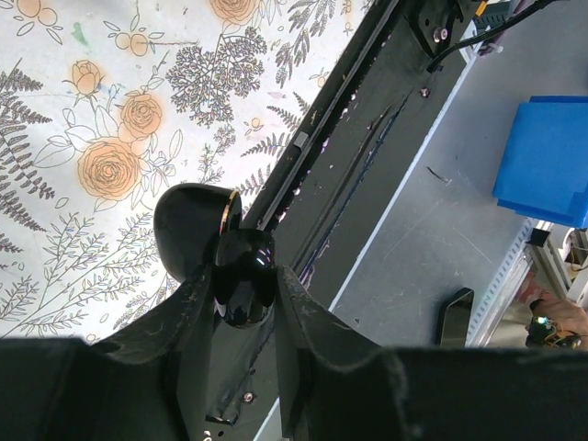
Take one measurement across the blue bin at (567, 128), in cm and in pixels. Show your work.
Real size ≈ 15.9 cm
Edge pixels: (561, 224), (564, 96)
Size in pixels = √((564 − 561)² + (224 − 96)²) = 128 px
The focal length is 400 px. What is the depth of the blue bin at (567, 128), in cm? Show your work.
Depth = focal length × real size ÷ size in pixels = 400 × 15.9 ÷ 128 = 49.7 cm
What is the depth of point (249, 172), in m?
0.317
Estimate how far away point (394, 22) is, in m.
0.356
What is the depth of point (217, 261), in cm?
12.9
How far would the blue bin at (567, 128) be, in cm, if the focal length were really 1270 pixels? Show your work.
Depth = focal length × real size ÷ size in pixels = 1270 × 15.9 ÷ 128 = 157.8 cm
